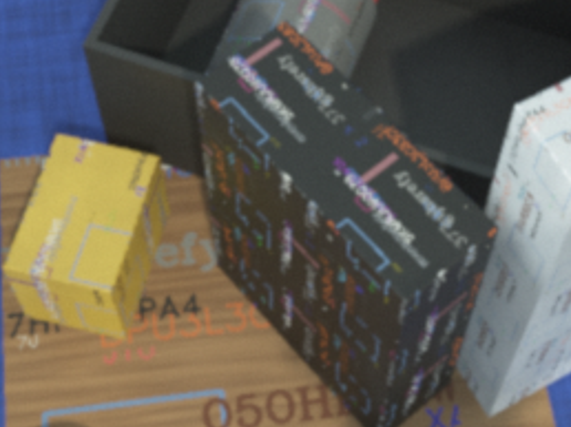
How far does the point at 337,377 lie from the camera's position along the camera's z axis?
0.758 meters

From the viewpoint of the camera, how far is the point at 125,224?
0.763 metres

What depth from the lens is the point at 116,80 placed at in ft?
2.590

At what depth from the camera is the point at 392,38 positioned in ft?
2.986

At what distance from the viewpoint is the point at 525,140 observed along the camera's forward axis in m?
0.554

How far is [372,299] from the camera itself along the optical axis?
2.032 feet
